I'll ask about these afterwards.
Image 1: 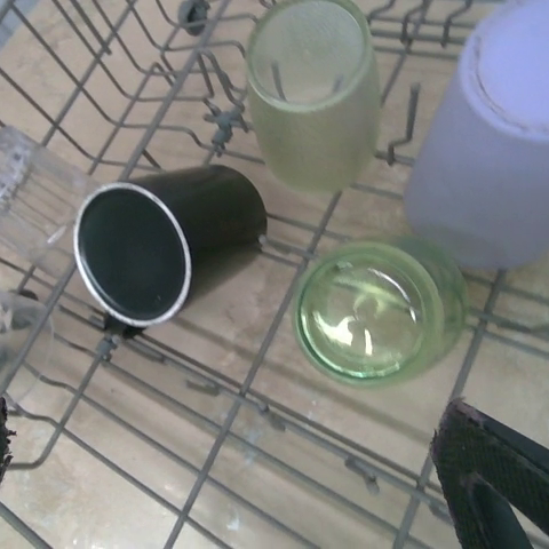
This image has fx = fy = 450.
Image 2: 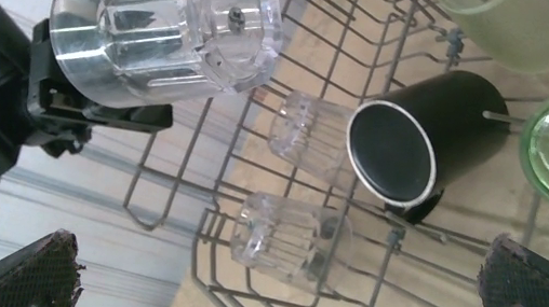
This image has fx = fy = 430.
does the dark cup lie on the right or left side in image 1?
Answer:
left
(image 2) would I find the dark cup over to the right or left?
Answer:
right
